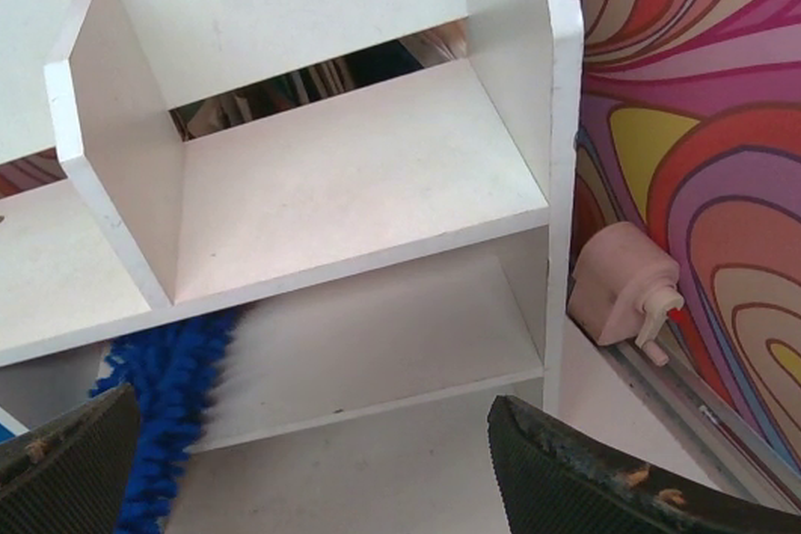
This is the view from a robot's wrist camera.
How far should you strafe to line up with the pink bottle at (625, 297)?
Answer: Just about 9.3 inches right.
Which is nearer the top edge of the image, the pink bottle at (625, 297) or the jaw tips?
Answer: The pink bottle at (625, 297) is nearer the top of the image than the jaw tips.
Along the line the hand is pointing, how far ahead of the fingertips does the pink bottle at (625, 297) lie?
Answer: Something like 9.3 inches.
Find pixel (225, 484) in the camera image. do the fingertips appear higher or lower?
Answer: In the camera image, the fingertips appear higher than pixel (225, 484).
